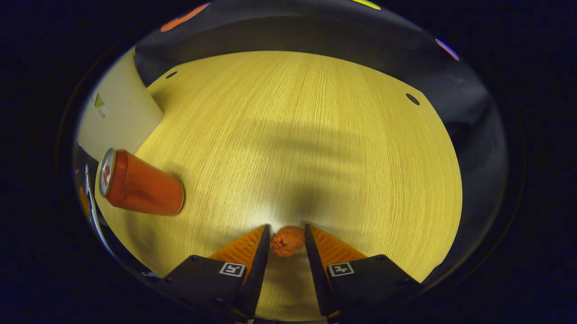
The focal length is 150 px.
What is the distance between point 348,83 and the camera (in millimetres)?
241

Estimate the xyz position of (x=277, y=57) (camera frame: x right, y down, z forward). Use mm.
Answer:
(-34, -328, 277)

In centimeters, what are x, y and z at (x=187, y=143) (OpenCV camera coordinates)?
(-15.0, -3.8, 17.2)

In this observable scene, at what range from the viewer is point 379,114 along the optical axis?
0.211m

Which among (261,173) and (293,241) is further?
(261,173)

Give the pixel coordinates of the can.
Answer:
(139, 189)

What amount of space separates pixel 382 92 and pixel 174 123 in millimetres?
440

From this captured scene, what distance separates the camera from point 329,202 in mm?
152

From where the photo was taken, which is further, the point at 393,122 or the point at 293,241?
the point at 393,122

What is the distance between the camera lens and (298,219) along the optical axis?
144mm

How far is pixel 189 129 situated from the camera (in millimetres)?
181

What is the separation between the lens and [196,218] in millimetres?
136

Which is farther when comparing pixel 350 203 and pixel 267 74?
pixel 267 74

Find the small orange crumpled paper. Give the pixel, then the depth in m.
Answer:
(288, 240), 0.123 m

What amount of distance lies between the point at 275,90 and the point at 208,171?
181mm

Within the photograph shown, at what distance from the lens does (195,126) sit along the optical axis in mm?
183

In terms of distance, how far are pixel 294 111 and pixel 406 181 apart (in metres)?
0.209

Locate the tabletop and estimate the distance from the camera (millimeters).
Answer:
(293, 135), 182 millimeters

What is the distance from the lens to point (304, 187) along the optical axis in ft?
0.517

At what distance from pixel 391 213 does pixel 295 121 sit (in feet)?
0.645
